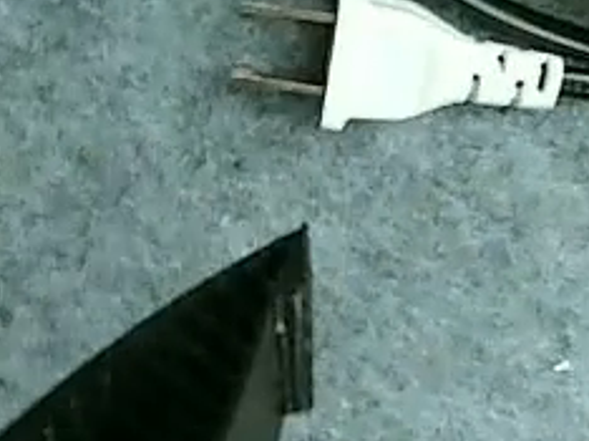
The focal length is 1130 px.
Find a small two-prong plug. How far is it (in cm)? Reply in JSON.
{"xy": [398, 66], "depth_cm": 18.3}
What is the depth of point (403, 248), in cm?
20.7
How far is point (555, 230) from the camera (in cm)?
20.5
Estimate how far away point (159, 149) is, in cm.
20.0
